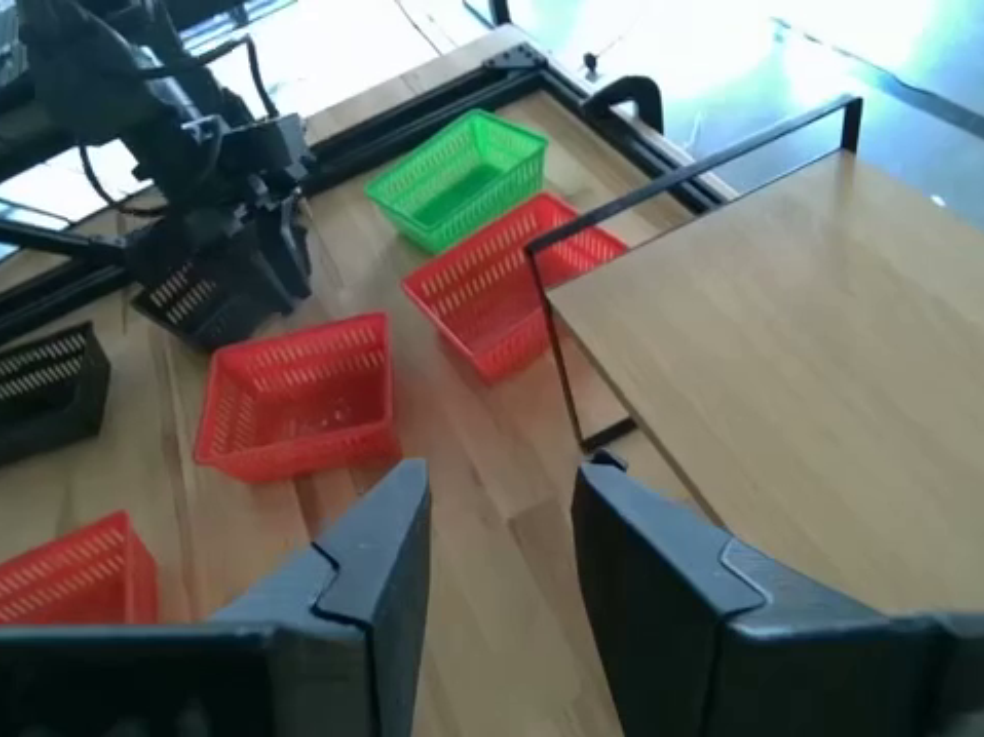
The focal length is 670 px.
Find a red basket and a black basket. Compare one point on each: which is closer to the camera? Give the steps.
Red basket: pixel (298, 397), depth ≈ 58.5 cm
Black basket: pixel (15, 393), depth ≈ 66.6 cm
Compare the depths: 58.5 < 66.6
Closer: red basket
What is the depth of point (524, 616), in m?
0.418
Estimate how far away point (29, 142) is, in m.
0.982
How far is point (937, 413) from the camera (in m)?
0.278
